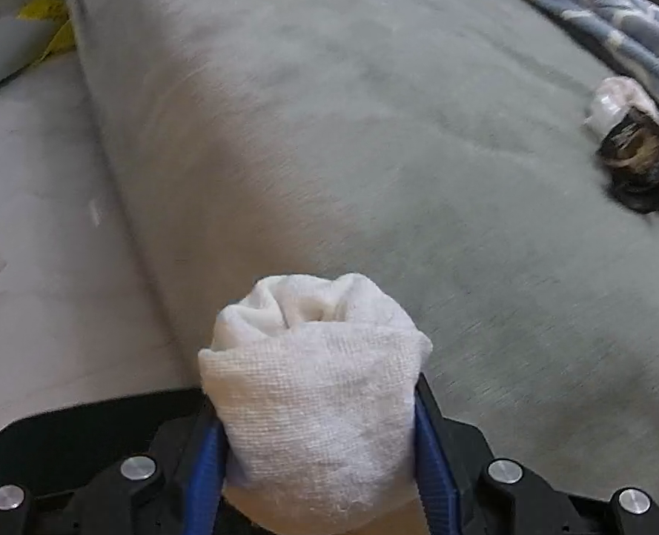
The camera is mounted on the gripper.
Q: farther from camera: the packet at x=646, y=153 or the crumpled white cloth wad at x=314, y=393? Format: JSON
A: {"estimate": "packet"}
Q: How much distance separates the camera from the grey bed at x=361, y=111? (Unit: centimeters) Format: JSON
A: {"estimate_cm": 26.5}
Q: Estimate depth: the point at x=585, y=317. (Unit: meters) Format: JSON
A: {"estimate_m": 0.190}
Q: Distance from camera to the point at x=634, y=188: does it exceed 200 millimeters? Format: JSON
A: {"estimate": true}
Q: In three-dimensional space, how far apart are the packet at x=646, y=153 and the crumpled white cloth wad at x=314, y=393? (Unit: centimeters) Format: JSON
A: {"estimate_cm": 29.8}
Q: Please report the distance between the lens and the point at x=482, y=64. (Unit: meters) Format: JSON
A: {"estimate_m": 0.347}
